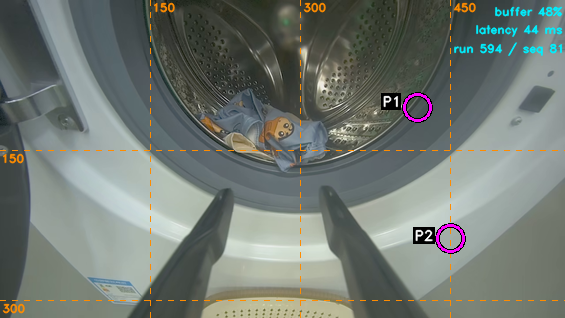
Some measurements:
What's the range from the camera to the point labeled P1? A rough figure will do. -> approx. 23 centimetres
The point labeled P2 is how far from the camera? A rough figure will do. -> approx. 26 centimetres
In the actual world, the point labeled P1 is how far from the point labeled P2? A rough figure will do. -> approx. 17 centimetres
